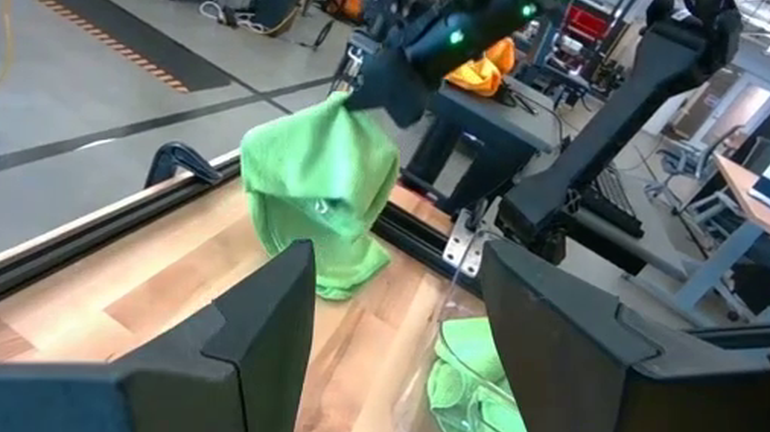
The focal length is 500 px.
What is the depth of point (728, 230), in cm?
332.9
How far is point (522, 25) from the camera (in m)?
0.403
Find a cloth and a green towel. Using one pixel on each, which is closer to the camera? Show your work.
Cloth: at (467, 391), depth ≈ 38.4 cm
Green towel: at (318, 157), depth ≈ 47.2 cm
Comparison: 38.4 < 47.2
Closer to the camera: cloth
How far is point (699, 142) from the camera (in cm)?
462.7
